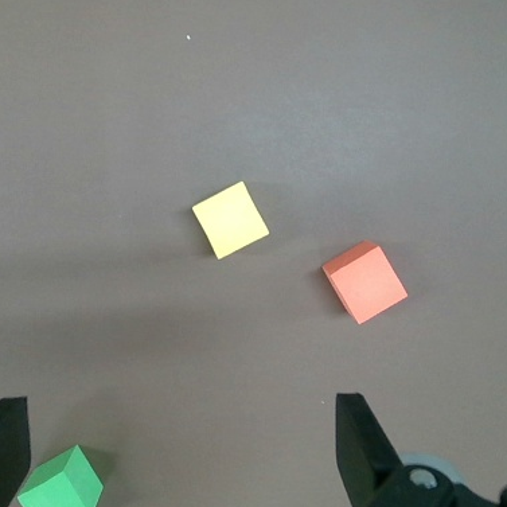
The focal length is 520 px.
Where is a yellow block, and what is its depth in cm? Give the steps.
Location: (233, 225)
Opposite edges: (216, 193), (244, 246)
Size in the image = sqrt((244 - 216)^2 + (246 - 193)^2) = 60 px
Actual size: about 6.2 cm
Depth = focal length * actual size / size in the image = 520 * 6.2 / 60 = 53.7 cm
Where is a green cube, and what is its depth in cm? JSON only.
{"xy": [59, 495], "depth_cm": 56.1}
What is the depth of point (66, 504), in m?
0.56
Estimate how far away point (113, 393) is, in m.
0.62
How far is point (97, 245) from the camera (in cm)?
60.8
